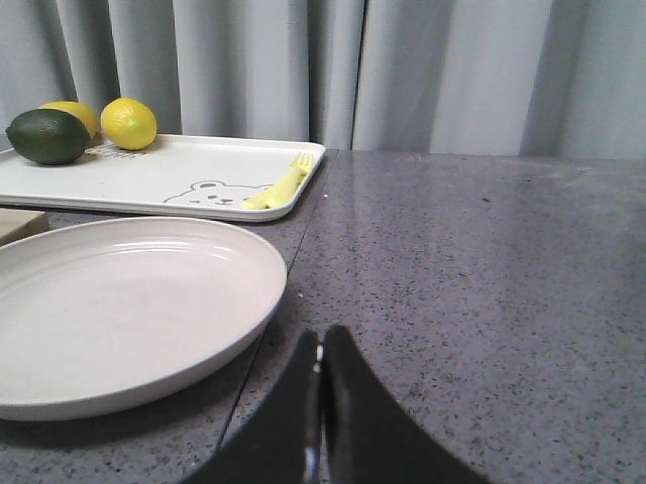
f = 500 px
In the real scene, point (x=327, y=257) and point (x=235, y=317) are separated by 11.0 centimeters, point to point.
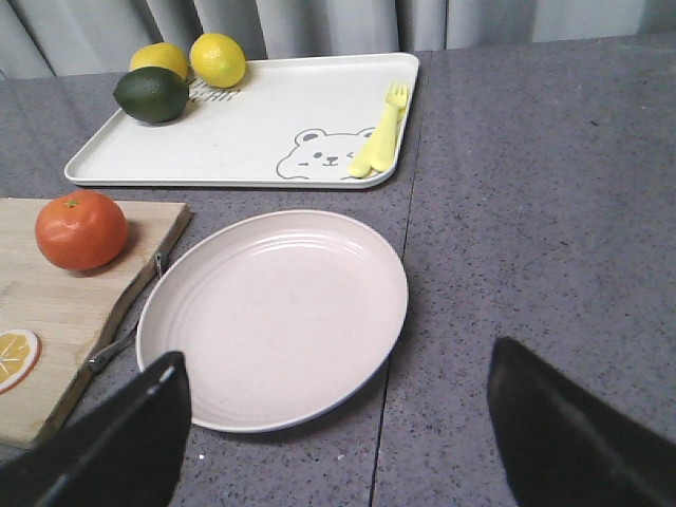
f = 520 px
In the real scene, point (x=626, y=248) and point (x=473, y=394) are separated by 17.2 centimeters, point to point.
